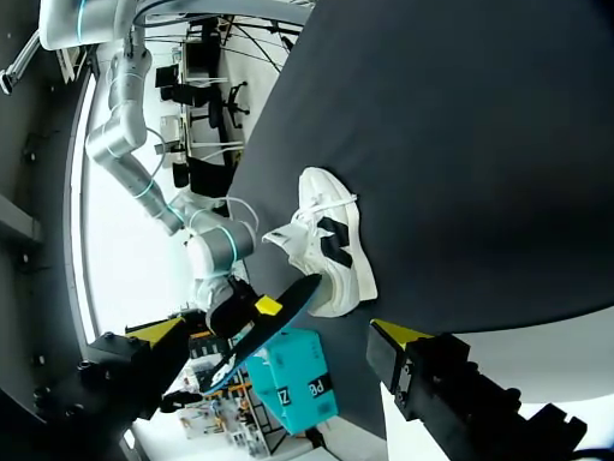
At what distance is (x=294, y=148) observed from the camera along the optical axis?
611 millimetres

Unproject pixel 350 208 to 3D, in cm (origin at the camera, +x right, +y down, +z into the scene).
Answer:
(7.8, -3.9, 44.8)

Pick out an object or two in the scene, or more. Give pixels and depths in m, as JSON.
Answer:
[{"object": "sneaker", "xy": [333, 243], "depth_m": 0.432}]

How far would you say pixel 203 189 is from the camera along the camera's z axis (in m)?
2.27

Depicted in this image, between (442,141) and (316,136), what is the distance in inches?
11.84

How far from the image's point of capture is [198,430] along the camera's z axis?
2.52 metres

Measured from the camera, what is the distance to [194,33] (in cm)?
312.0

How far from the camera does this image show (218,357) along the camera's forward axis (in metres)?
2.80

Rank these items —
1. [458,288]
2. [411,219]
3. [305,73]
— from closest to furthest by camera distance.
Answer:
[458,288], [411,219], [305,73]

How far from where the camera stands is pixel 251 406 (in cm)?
252.7

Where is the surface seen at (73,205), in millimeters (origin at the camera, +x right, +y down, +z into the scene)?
(-3044, -327, 2279)

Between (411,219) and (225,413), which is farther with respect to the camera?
(225,413)

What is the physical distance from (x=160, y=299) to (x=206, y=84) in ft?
12.06

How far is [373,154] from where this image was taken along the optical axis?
15.68 inches

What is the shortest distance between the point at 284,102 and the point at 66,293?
3317mm

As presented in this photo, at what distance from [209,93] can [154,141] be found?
4.619ft

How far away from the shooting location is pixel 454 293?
0.991ft

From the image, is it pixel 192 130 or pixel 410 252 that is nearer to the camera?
pixel 410 252
